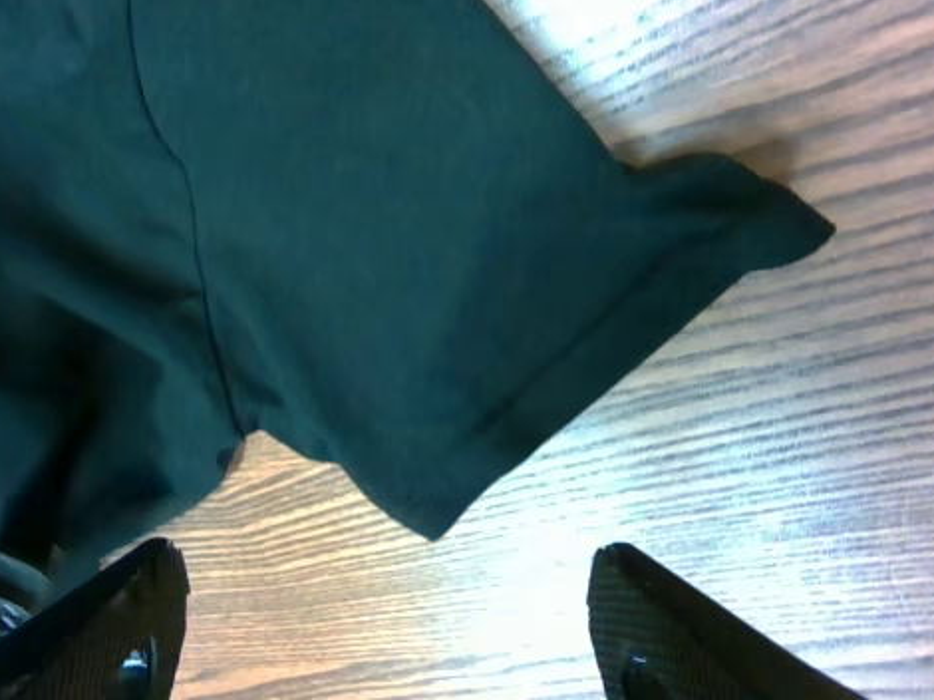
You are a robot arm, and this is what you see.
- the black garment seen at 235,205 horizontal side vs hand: left
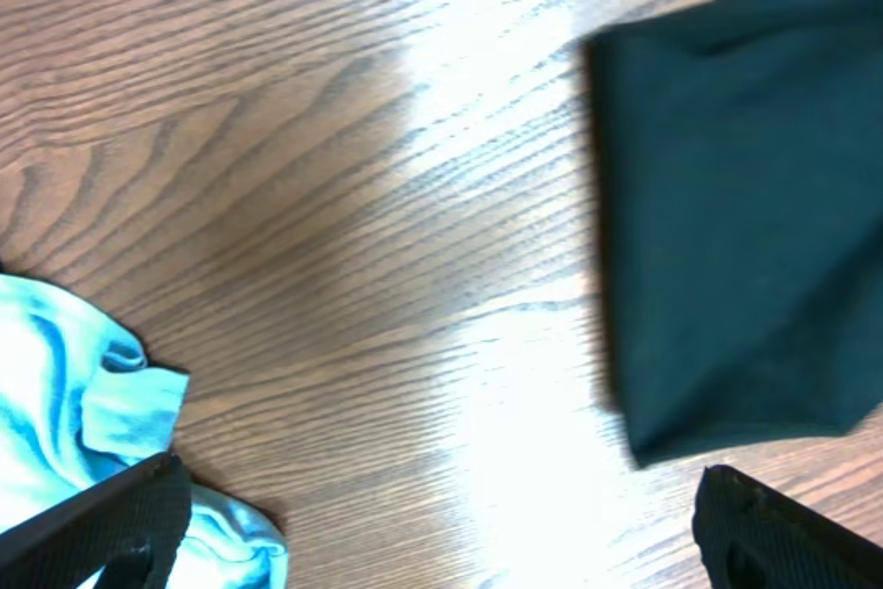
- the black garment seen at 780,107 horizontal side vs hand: right
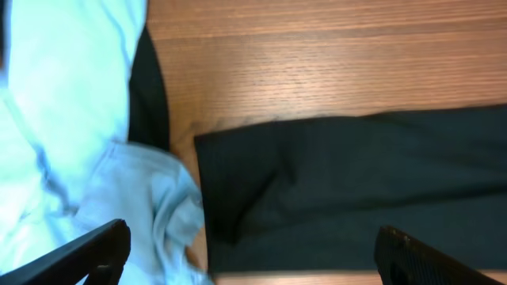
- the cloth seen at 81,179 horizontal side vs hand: left
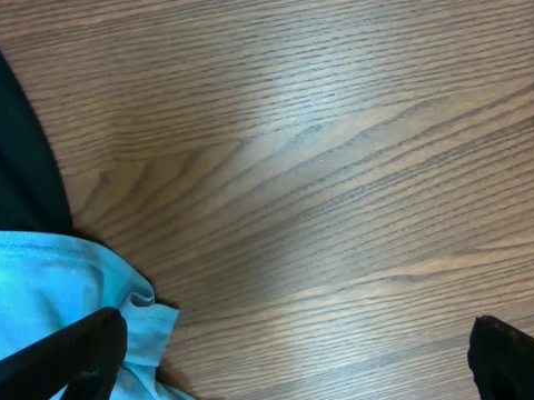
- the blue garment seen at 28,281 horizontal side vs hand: left
